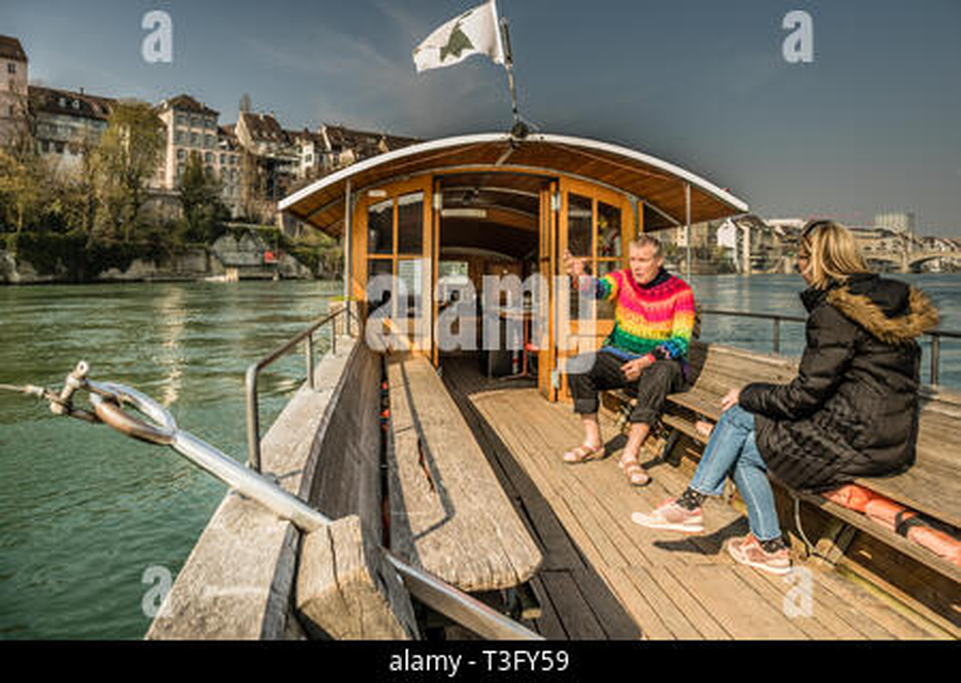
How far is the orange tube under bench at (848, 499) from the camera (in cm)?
272.7
